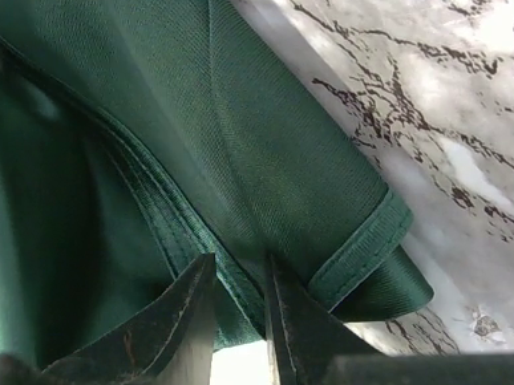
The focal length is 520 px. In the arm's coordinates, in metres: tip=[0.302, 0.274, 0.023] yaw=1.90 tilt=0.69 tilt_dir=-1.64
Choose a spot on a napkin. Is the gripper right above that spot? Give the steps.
Napkin: at (230, 116)
Spot straight below the gripper: (240, 266)
Offset right in the picture ≈ 0.001 m
Offset up in the picture ≈ 0.049 m
Picture right, in the arm's axes = (cos(yaw), sin(yaw)) = (cos(1.90), sin(1.90)) = (-0.323, 0.946)
Picture up, in the arm's axes = (-sin(yaw), cos(yaw)) = (-0.946, -0.323)
Move = offset right · picture right + offset up · picture up = 0.001 · (-0.323, 0.946) + 0.049 · (-0.946, -0.323) = (-0.047, -0.015) m
Goal = tip + move = (0.302, 0.274) + (-0.047, -0.015) = (0.255, 0.259) m
Distance to move = √((-0.047)² + (-0.015)²) = 0.049 m
Lined up (within 0.02 m)? 0.049 ≥ 0.02, so no
